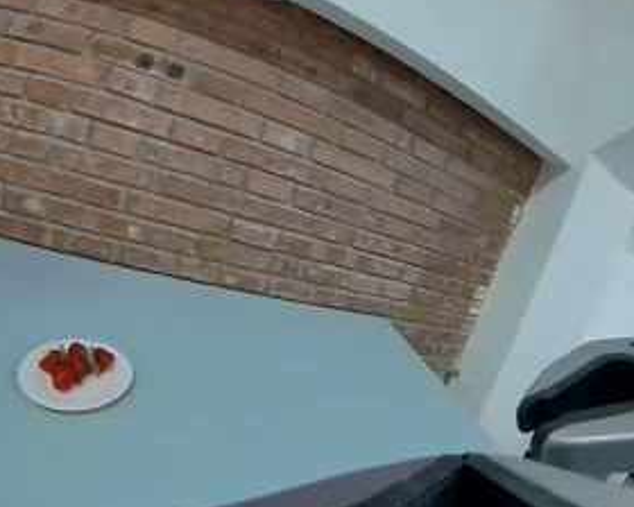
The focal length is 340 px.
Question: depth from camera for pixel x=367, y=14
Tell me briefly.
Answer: Roughly 66.1 centimeters.

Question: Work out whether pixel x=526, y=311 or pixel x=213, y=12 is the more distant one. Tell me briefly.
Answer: pixel x=526, y=311

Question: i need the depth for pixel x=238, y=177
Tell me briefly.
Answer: Roughly 83.5 centimeters.

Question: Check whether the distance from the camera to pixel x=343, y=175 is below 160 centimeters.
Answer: yes

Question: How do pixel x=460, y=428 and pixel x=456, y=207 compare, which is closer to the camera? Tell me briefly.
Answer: pixel x=460, y=428

